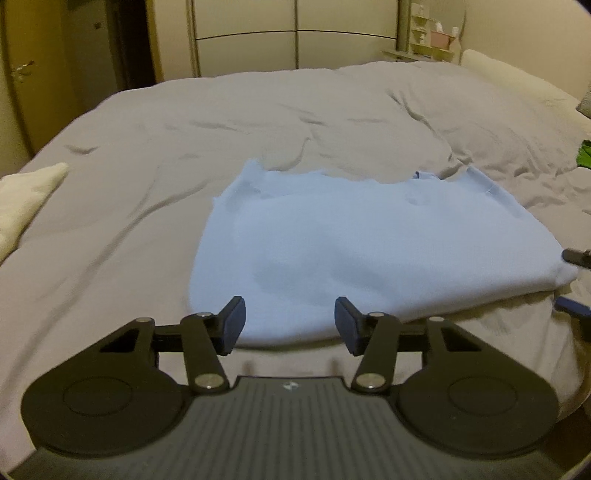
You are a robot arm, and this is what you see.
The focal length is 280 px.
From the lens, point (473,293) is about 7.8in away.
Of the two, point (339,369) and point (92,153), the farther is point (92,153).
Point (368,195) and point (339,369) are 8.0in apart.
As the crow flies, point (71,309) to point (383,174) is 18.2in.
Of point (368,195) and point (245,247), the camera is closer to point (245,247).
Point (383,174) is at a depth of 16.3in.
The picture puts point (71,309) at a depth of 8.6in.
